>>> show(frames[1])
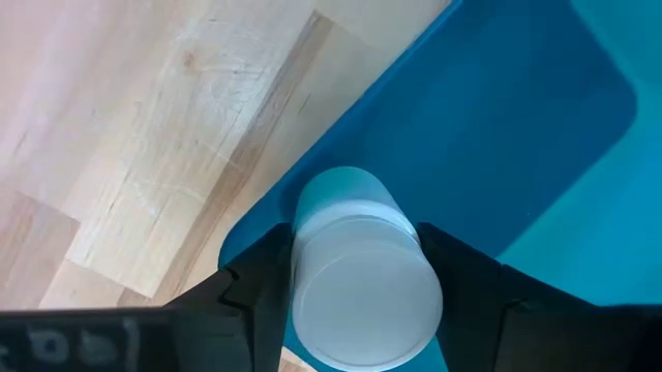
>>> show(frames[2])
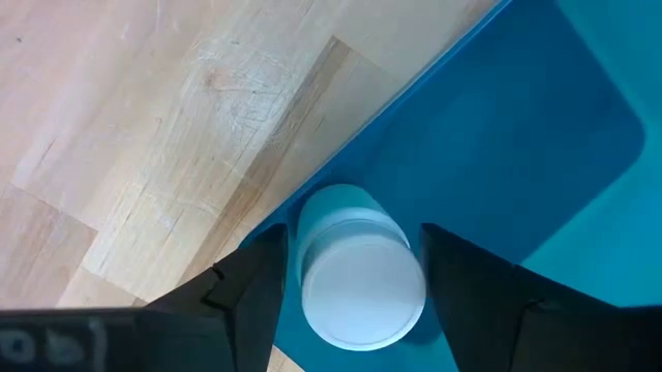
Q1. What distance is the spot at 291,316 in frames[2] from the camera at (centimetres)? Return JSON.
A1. {"result_cm": 16.8}

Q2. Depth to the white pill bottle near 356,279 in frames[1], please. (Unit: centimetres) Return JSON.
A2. {"result_cm": 7.4}

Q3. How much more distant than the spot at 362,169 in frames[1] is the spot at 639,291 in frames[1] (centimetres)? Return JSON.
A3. {"result_cm": 2.7}

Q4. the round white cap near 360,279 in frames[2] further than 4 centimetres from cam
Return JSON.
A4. {"result": true}

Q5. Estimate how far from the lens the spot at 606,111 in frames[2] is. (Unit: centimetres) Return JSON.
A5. {"result_cm": 16.0}

